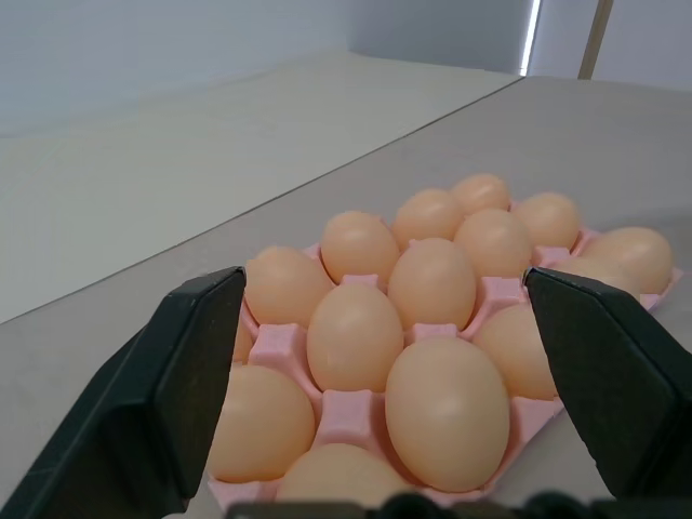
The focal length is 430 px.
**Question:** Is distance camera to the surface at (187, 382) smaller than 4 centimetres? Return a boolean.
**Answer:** False

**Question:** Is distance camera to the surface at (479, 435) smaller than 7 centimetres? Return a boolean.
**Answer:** False

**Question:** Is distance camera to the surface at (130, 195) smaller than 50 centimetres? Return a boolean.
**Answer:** True

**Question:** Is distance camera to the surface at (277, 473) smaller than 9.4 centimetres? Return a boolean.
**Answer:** False

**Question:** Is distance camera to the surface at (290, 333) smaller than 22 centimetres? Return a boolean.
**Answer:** True

